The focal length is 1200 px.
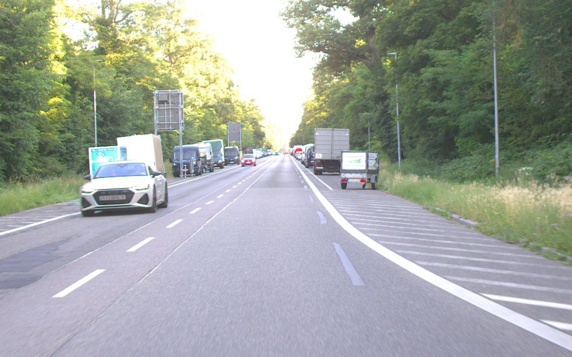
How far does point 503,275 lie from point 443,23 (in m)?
55.0

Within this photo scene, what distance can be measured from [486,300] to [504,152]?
42021 millimetres

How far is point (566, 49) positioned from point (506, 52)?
941 centimetres

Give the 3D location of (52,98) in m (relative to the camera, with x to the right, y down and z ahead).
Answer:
(-12.21, -4.16, 62.60)

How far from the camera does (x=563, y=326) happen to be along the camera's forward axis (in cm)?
1054

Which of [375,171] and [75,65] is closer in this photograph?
[375,171]

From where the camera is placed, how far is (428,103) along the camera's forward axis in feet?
218

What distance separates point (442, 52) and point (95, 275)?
45.3 metres

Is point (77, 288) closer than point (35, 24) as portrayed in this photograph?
Yes

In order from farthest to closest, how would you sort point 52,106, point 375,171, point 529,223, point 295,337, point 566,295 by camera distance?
point 52,106 > point 375,171 > point 529,223 > point 566,295 > point 295,337

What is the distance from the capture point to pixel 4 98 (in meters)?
59.2

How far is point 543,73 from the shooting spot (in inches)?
1716

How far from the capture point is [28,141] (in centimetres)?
6149

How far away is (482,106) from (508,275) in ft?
147

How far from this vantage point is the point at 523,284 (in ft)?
45.8

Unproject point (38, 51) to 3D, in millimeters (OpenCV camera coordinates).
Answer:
(-12473, -6360, 60270)

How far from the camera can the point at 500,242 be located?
804 inches

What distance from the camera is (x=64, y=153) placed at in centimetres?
7743

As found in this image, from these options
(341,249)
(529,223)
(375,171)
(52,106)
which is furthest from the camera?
(52,106)

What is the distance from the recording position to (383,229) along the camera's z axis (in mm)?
23959

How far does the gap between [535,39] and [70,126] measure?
29498 millimetres

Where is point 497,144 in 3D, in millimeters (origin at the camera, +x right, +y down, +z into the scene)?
(9767, -1554, 55173)

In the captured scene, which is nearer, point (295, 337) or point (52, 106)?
point (295, 337)
